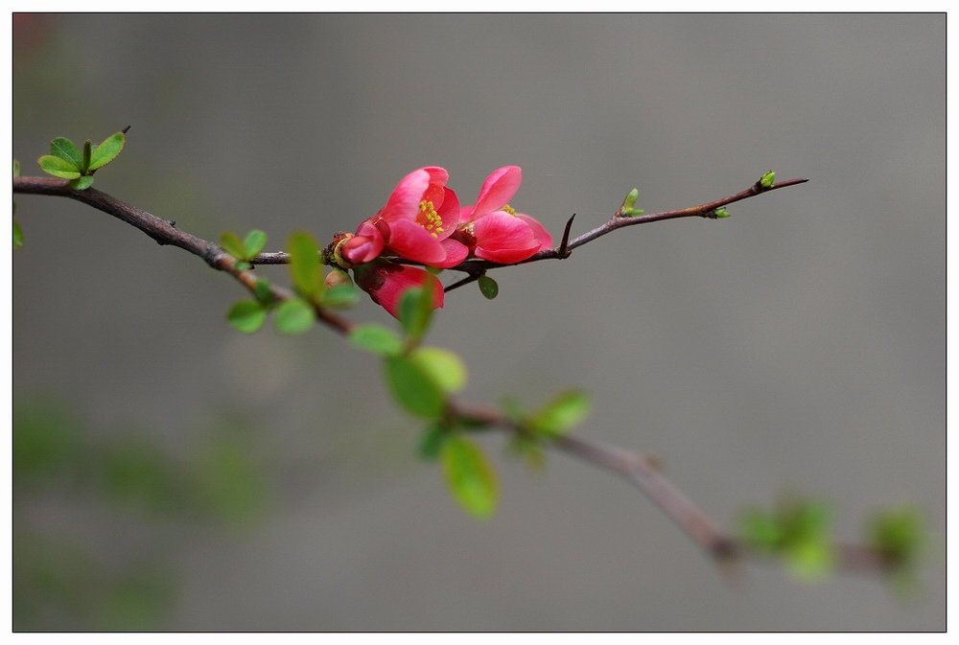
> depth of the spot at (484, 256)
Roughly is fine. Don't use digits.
Two hundred thirty-three millimetres
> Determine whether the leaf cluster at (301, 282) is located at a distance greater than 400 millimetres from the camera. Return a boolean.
False
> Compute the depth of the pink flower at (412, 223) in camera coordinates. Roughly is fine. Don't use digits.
Two hundred seventeen millimetres
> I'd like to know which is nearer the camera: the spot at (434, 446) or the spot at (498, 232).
The spot at (434, 446)
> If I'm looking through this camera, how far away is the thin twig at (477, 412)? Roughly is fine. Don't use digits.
One hundred ninety-five millimetres
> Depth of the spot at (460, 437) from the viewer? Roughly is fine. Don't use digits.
One hundred ninety-three millimetres
